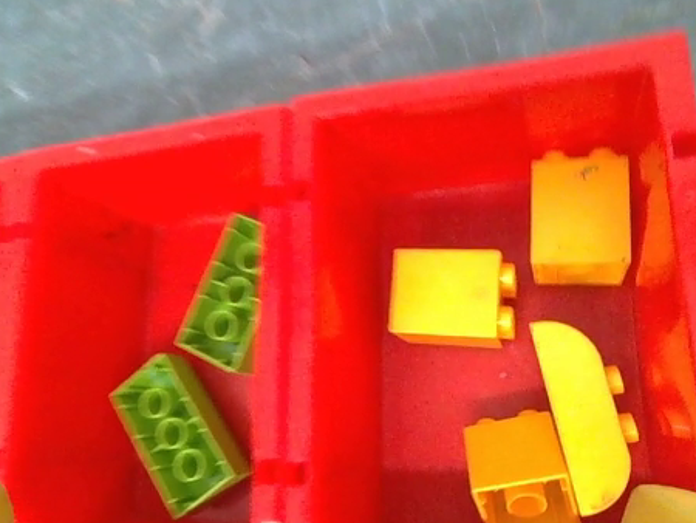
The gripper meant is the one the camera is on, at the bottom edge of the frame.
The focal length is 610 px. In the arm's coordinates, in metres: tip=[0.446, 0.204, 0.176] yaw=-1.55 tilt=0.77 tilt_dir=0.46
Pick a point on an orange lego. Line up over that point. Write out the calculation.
Orange lego: at (446, 291)
Where the gripper would land: (463, 465)
Gap right in the image ≈ -0.001 m
Gap up in the image ≈ 0.062 m
Image right, in the arm's axes = (cos(yaw), sin(yaw)) = (cos(-1.55), sin(-1.55)) = (0.021, -1.000)
Image up, in the arm's axes = (-sin(yaw), cos(yaw)) = (1.000, 0.021)
Move = gap right × image right + gap up × image up = -0.001 × (0.021, -1.000) + 0.062 × (1.000, 0.021) = (0.062, 0.002) m
Target = tip + move = (0.446, 0.204) + (0.062, 0.002) = (0.508, 0.206) m
Distance to move = √(0.062² + 0.002²) = 0.062 m
Lined up to begin with (within 0.02 m)? 0.062 ≥ 0.02, so no
